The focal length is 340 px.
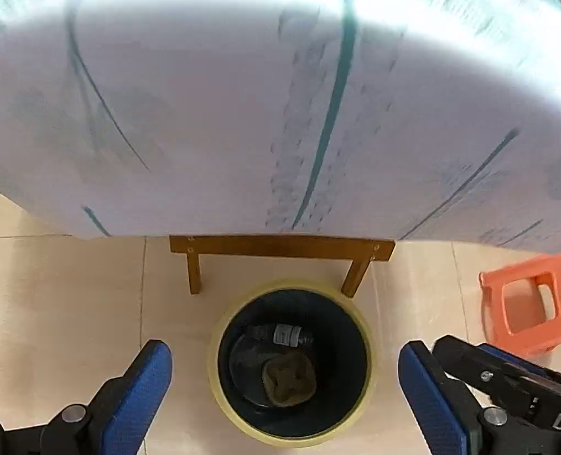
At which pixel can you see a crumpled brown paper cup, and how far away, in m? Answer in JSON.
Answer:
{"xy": [288, 382], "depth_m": 0.645}

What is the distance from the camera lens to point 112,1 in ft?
0.27

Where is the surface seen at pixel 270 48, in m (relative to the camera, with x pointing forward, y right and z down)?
(0.099, -0.003, -0.058)

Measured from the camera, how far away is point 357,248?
629mm

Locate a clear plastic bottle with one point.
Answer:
(288,335)

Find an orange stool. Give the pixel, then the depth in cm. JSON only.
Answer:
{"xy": [531, 306], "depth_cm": 82.2}

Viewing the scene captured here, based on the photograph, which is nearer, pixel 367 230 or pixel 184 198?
pixel 184 198

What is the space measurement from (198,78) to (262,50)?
2.5 cm

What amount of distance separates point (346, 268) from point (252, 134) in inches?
26.46

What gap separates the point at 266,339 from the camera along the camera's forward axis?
0.67 m

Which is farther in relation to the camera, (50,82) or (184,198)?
(184,198)

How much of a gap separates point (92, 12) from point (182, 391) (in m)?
0.68

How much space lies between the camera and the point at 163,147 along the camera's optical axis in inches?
5.53

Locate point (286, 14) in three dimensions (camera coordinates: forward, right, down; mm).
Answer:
(91, 2, -66)

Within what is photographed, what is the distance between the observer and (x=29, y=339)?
1.921 ft

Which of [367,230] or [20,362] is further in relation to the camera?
[20,362]

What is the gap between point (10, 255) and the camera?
652 mm

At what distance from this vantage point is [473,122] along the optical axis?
0.12 metres

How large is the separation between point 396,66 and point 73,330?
762mm

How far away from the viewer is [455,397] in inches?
3.01
